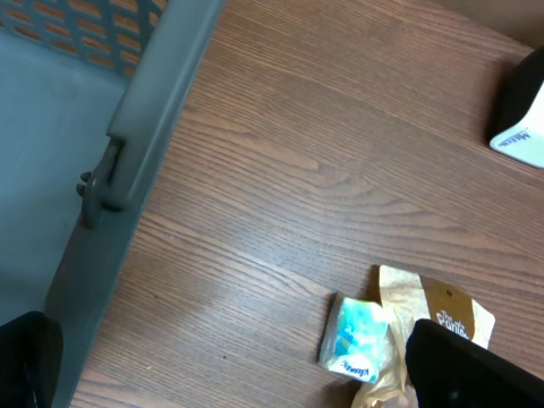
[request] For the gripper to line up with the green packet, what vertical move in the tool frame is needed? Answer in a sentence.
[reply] To line the gripper up with the green packet in its own frame, it must move 200 mm down.
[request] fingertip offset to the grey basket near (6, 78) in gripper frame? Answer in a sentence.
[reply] The end effector reaches the grey basket with its fingertips after moving 232 mm left, 24 mm up and 325 mm forward.
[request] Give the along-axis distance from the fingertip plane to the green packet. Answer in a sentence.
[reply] The gripper's remaining advance to be level with the green packet is 185 mm.
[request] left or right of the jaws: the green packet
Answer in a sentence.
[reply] To line up with the green packet, the gripper must shift right.
